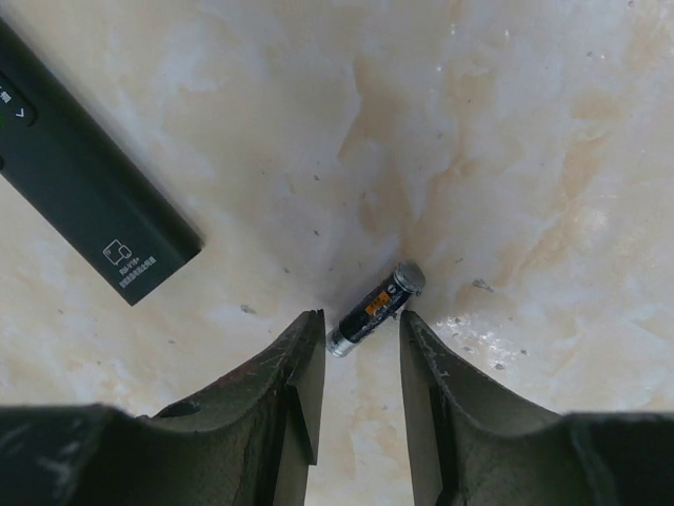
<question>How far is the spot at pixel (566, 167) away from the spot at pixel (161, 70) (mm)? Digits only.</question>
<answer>117</answer>
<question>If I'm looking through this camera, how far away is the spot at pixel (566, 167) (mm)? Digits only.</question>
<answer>112</answer>
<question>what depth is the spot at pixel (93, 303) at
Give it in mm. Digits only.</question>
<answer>196</answer>
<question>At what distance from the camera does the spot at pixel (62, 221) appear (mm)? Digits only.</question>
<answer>159</answer>
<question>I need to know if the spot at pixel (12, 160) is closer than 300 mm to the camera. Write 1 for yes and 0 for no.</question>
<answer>1</answer>
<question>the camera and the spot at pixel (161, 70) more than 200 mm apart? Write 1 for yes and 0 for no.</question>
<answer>0</answer>
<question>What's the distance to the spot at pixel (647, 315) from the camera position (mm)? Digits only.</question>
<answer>123</answer>
